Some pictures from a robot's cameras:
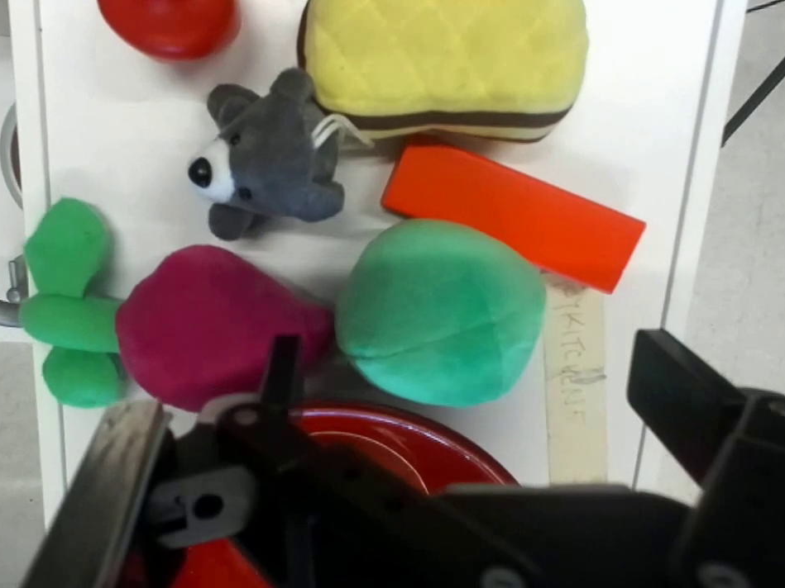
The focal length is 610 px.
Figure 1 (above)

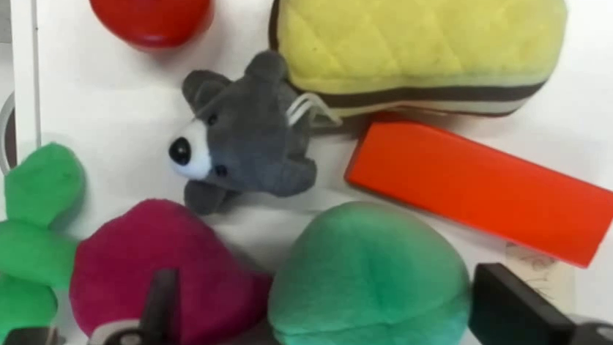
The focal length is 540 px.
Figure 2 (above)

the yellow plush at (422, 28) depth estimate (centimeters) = 15.4
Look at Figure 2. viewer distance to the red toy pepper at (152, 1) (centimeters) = 16.3
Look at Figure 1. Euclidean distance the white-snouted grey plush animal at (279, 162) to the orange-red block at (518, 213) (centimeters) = 9.1
